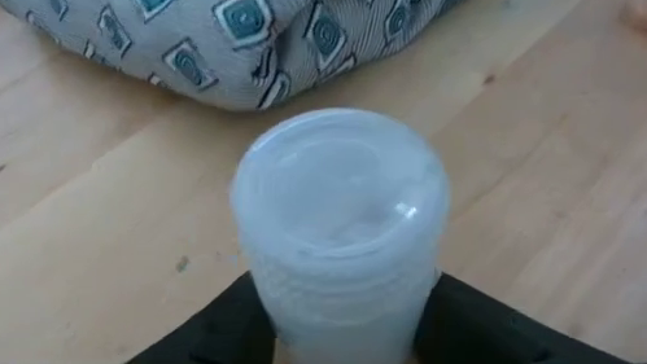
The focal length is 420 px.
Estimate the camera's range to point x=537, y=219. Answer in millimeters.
Point x=537, y=219 sits about 119 mm away.
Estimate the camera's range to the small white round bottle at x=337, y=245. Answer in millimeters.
The small white round bottle at x=337, y=245 sits about 65 mm away.
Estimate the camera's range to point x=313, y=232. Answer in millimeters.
Point x=313, y=232 sits about 66 mm away.
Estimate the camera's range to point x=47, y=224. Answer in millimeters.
Point x=47, y=224 sits about 136 mm away.
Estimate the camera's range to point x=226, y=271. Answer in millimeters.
Point x=226, y=271 sits about 119 mm away.
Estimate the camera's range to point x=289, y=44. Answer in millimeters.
Point x=289, y=44 sits about 135 mm away.
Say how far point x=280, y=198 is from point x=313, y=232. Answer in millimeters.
8 mm or so.
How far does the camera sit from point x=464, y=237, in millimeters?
It's 118 mm away.
